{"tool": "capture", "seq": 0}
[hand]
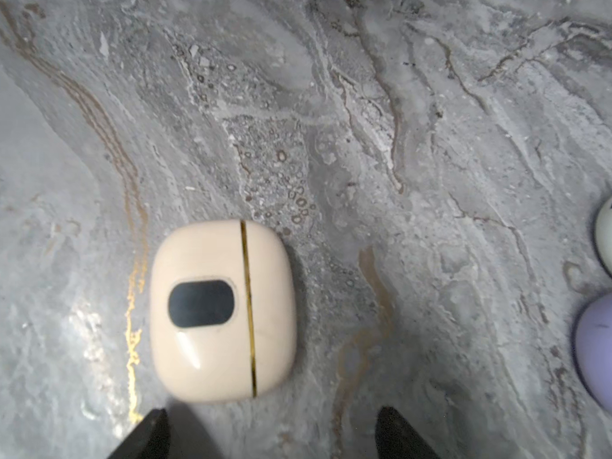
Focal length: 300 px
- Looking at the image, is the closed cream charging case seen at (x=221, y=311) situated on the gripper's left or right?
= left
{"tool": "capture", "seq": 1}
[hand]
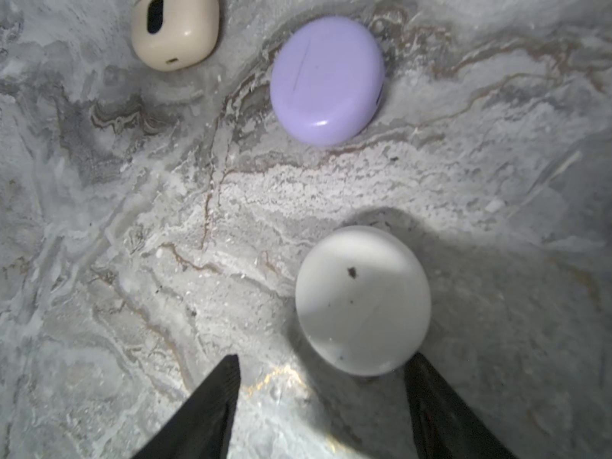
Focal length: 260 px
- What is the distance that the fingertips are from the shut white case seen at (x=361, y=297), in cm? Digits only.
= 3.1
